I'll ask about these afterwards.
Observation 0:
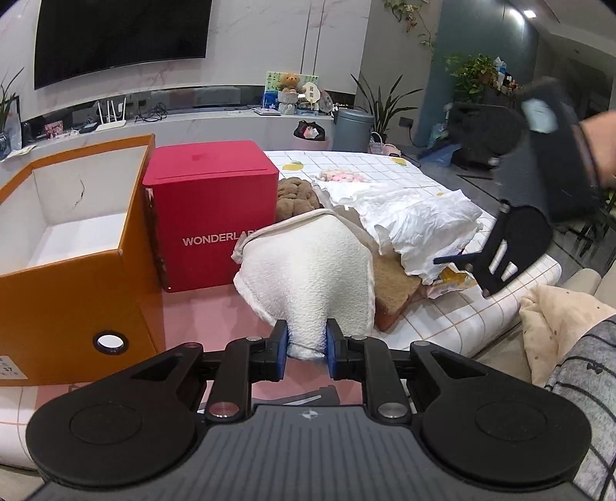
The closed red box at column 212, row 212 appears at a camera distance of 23.5 centimetres.
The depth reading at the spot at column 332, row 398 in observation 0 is 21.0 centimetres.
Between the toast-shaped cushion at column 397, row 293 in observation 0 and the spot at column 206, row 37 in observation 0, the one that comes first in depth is the toast-shaped cushion at column 397, row 293 in observation 0.
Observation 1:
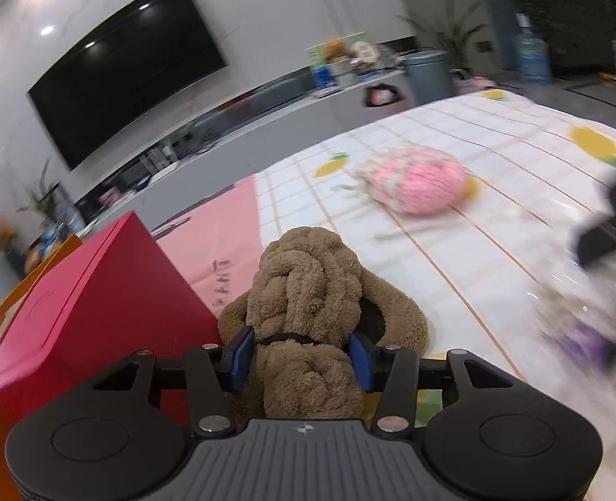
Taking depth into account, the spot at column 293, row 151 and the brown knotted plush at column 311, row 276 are 150.7 centimetres apart.
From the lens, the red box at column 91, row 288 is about 10.3 centimetres away.
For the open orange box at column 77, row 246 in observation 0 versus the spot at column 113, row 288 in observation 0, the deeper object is the open orange box at column 77, row 246 in observation 0.
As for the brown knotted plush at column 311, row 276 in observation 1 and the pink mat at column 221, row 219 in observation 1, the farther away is the pink mat.
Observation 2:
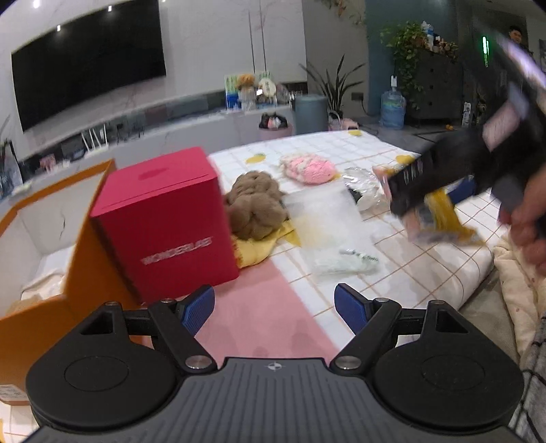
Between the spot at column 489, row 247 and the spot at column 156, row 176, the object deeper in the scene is the spot at column 489, row 247.
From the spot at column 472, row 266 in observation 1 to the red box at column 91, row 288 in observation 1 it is 20.3 centimetres.
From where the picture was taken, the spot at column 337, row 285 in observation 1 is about 13.7 centimetres away.
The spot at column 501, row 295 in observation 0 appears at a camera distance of 33.5 centimetres.
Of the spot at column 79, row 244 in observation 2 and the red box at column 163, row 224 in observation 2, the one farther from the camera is the red box at column 163, row 224 in observation 2.
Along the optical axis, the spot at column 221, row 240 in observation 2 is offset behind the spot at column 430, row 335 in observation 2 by 16.7 centimetres.
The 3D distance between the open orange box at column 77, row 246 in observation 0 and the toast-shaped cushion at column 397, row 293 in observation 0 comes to 39.1 centimetres.
